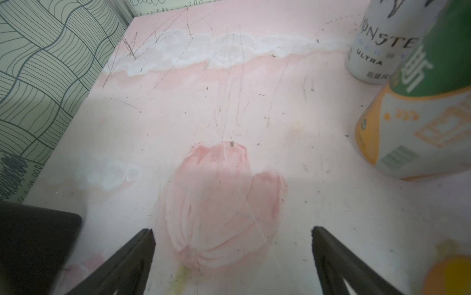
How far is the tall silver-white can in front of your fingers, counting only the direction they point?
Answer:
Roughly 3.3 in.
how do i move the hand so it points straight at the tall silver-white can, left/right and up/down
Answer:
Right by 4.8 in, up by 4.3 in.
